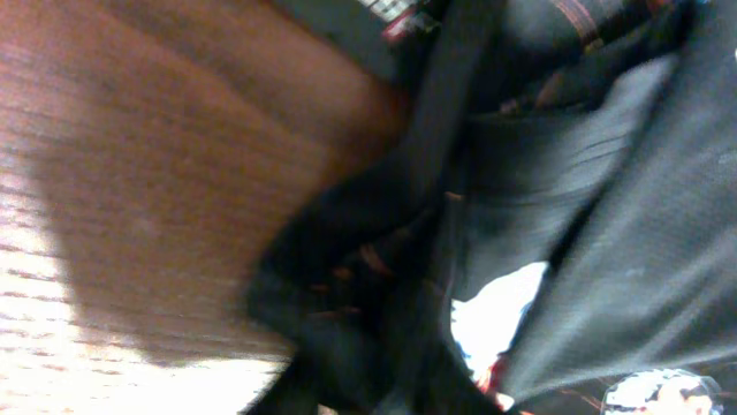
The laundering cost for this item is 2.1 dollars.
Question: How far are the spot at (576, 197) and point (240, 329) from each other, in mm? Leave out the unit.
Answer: 91

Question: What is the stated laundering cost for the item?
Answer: 2.1 dollars

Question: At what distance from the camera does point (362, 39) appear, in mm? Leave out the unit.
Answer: 77

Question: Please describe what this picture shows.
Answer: The picture is a blurry close-up of crumpled black material with some white and red patches, lying on a brown wood-grain surface.

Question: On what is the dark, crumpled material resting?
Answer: It is resting on a brown surface with a wood-like grain.

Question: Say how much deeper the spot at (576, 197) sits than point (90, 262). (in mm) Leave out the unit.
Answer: 27

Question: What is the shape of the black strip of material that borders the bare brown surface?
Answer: It is a long, curving strip.

